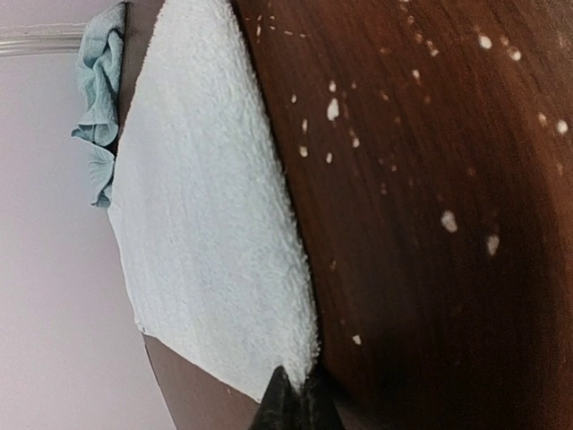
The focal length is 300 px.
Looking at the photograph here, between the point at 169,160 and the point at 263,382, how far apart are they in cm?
11.2

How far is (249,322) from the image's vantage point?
10.5 centimetres

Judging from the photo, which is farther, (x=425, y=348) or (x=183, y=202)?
(x=183, y=202)

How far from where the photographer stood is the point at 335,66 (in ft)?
0.23

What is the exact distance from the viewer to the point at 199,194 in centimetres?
12.1

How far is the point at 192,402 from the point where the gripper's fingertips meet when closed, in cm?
23.0

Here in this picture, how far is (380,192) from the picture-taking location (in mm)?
66

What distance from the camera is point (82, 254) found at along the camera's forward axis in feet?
1.42

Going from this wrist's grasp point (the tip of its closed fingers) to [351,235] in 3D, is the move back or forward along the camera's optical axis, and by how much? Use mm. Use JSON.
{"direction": "back", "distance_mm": 18}

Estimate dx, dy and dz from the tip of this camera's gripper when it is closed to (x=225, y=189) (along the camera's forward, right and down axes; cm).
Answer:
(1.1, -2.6, -6.5)

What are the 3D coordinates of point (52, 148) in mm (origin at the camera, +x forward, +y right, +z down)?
(427, -453, -142)

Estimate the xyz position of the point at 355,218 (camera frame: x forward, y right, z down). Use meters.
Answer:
(0.073, 0.015, -0.001)

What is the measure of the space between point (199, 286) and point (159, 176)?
68mm

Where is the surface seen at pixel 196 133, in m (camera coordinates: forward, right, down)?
(0.114, -0.040, -0.037)

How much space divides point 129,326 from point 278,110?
0.51 metres

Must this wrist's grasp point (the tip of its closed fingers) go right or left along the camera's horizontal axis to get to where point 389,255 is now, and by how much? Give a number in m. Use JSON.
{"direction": "right", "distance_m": 0.021}

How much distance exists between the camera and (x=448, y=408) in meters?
0.06

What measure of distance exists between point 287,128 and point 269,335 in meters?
0.07

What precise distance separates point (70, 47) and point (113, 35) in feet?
0.97

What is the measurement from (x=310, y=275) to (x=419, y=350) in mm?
38

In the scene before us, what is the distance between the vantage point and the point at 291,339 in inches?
3.44

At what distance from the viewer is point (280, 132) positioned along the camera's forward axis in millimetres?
91

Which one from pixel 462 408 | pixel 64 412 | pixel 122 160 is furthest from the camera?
pixel 64 412

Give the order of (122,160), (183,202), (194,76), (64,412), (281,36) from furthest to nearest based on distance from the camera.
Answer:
(64,412), (122,160), (183,202), (194,76), (281,36)

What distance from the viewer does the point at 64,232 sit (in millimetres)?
419

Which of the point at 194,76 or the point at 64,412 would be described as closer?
the point at 194,76

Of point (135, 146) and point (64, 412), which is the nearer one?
point (135, 146)
